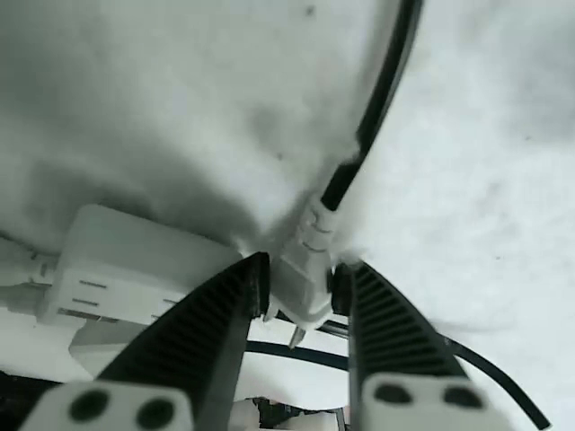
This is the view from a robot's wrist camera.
| camera distance difference pixel x=218, y=246 vs pixel x=469, y=415 | 0.050 m |
| the white plug located at x=304, y=290 camera depth | 0.116 m |
| depth at the white outlet socket located at x=136, y=269 | 0.101 m |
| distance camera to pixel x=251, y=176 | 0.101 m |
